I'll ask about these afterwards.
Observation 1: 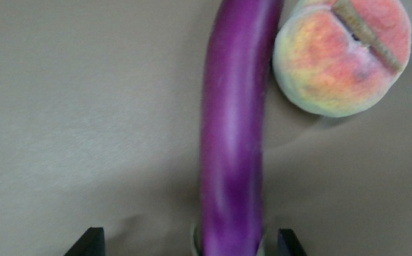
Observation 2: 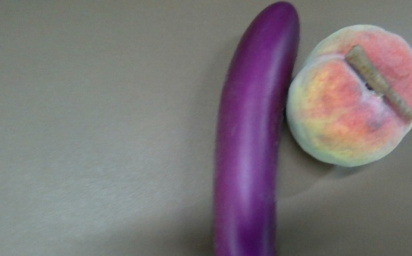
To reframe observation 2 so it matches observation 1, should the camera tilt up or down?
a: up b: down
b
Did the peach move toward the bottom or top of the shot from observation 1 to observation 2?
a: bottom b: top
a
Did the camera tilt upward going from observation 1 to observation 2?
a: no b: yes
b
